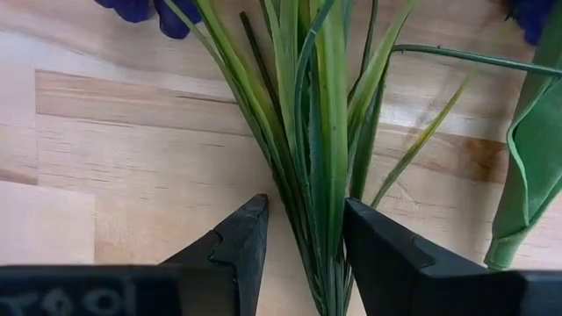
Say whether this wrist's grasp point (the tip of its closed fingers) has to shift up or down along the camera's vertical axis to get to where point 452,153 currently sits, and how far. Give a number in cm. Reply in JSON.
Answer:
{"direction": "up", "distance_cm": 2.2}

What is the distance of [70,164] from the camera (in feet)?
0.35

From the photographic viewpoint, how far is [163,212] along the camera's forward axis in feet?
0.36

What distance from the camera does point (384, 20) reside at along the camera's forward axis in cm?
9.6

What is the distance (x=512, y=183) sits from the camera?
0.10m

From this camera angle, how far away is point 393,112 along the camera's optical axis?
0.337 ft

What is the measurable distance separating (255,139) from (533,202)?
0.10 meters

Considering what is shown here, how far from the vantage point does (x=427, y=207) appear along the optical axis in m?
0.11

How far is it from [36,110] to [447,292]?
5.29 inches

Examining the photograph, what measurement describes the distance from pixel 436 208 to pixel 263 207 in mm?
67

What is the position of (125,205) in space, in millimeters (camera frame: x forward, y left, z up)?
(109, 61, -18)

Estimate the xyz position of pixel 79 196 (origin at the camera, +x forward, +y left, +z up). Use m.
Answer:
(0.109, 0.079, -0.014)

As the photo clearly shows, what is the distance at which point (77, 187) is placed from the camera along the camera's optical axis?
0.354 feet

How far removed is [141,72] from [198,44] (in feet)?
0.07

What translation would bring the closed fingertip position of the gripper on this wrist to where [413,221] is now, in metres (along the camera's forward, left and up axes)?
(0.000, -0.040, -0.005)

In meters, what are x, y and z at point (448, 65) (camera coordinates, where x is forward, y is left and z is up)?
(0.099, -0.058, 0.033)

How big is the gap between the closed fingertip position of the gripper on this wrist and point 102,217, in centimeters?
8.1

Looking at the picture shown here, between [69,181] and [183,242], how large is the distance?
0.161 ft

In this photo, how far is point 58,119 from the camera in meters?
0.10

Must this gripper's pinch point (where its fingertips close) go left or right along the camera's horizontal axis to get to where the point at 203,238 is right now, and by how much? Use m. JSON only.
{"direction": "left", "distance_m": 0.030}

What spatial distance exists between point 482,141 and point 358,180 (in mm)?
47

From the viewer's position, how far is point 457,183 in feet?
0.35

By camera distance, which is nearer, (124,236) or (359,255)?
(359,255)
